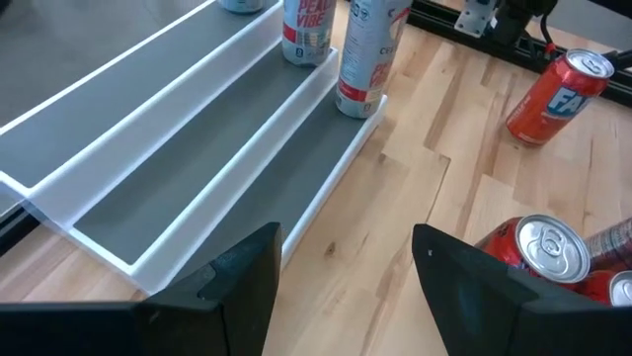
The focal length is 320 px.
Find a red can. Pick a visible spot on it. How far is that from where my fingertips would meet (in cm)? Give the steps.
Where the fingertips would meet: pixel (348, 237), depth: about 11.0 cm
Red can: pixel (574, 79), depth: about 36.9 cm
Ahead = object depth - fingertip depth = 36.9 - 11.0 = 25.9 cm
Right of the fingertips: about 28.8 cm
Down from the fingertips: about -13.7 cm
Total distance = sqrt(ahead^2 + right^2 + down^2) = sqrt(25.9^2 + 28.8^2 + (-13.7)^2) = 41.1 cm
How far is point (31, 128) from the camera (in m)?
0.256
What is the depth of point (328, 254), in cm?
34.2
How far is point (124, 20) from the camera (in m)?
1.927
